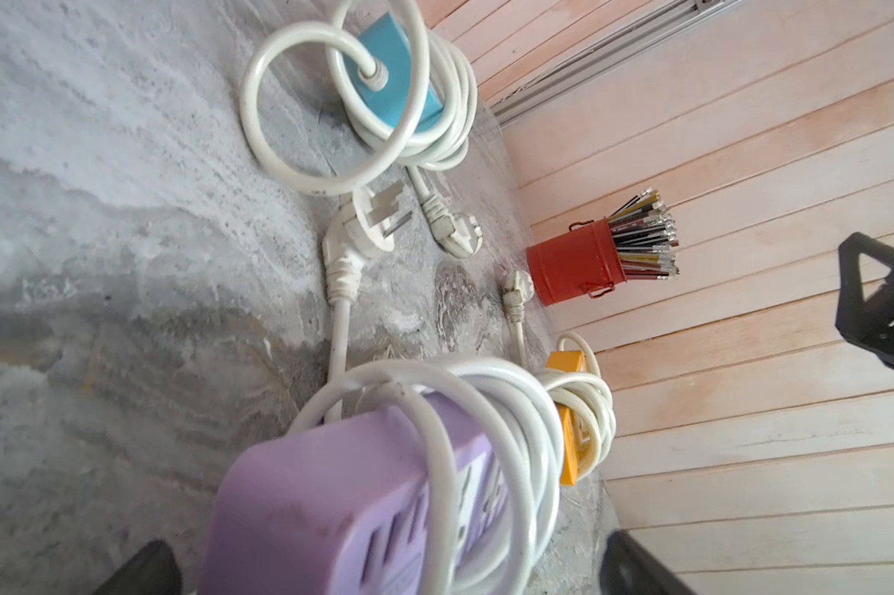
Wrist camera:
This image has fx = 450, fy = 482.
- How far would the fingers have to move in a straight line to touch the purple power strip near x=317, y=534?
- Approximately 0.021 metres.
